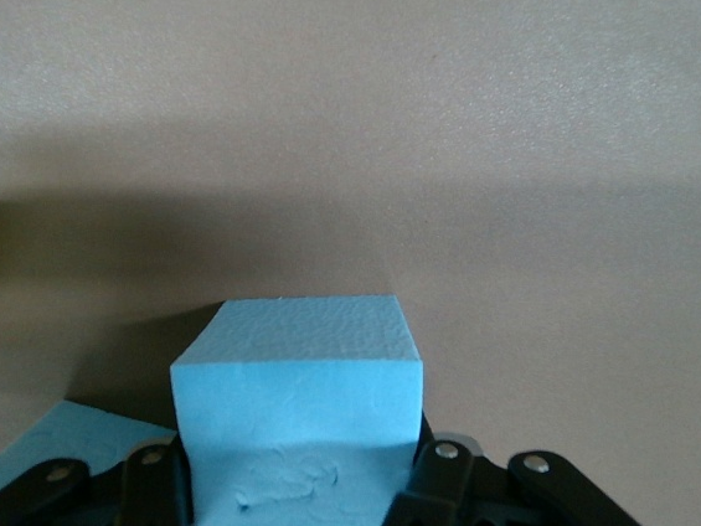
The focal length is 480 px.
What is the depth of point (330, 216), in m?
0.162
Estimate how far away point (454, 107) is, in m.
0.159
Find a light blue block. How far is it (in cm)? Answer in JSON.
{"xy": [297, 390], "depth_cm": 10.6}
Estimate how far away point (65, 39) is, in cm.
15.4
